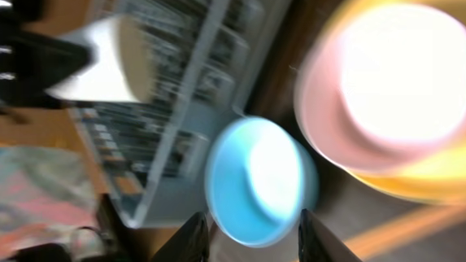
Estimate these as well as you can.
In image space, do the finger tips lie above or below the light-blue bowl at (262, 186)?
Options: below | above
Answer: below
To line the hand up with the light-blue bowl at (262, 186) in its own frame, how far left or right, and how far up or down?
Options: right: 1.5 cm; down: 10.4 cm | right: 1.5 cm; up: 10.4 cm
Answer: right: 1.5 cm; down: 10.4 cm
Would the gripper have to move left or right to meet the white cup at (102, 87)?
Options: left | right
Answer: left
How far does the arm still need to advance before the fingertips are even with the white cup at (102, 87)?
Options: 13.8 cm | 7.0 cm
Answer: 13.8 cm
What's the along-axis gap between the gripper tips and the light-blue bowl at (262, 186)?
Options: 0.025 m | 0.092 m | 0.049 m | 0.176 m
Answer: 0.176 m
